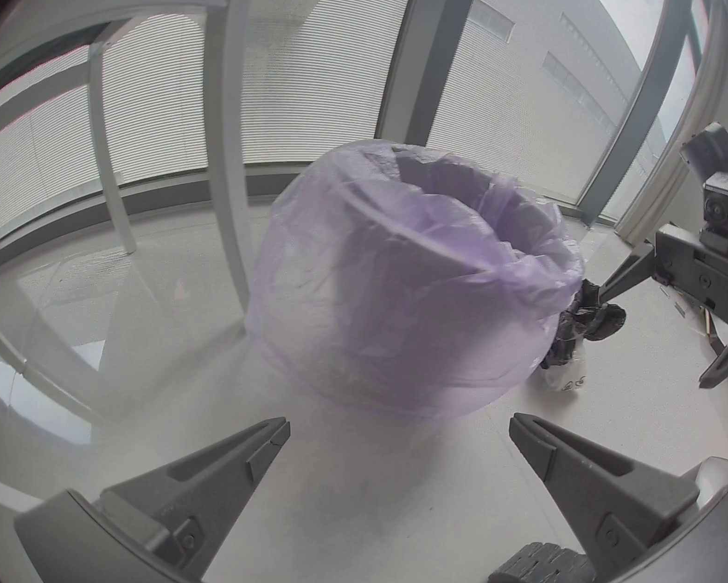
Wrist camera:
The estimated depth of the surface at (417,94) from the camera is 0.434 m.
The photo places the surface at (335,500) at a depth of 0.202 m.
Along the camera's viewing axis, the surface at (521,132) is 0.720 m out.
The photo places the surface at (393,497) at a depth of 0.209 m.
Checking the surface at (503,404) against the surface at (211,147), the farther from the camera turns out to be the surface at (503,404).
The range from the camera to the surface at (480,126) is 0.676 m.
